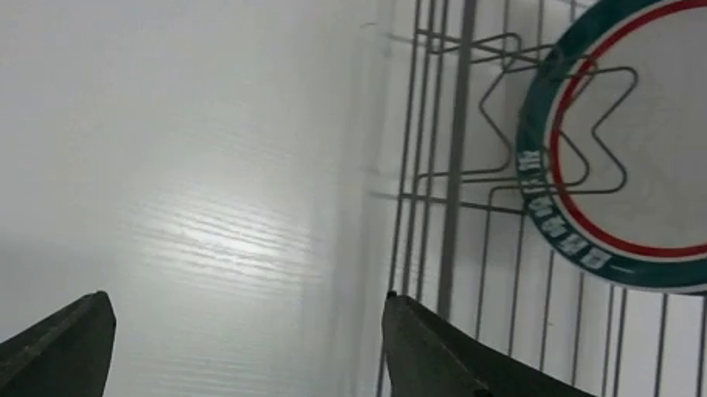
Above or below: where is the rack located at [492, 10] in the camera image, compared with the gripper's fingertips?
above
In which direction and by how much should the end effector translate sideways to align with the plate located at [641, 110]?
right by 230 millimetres
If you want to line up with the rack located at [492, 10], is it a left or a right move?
right
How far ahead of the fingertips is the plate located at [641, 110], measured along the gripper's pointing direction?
approx. 205 millimetres
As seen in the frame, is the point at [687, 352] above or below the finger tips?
below
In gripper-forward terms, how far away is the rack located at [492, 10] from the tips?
approx. 316 millimetres
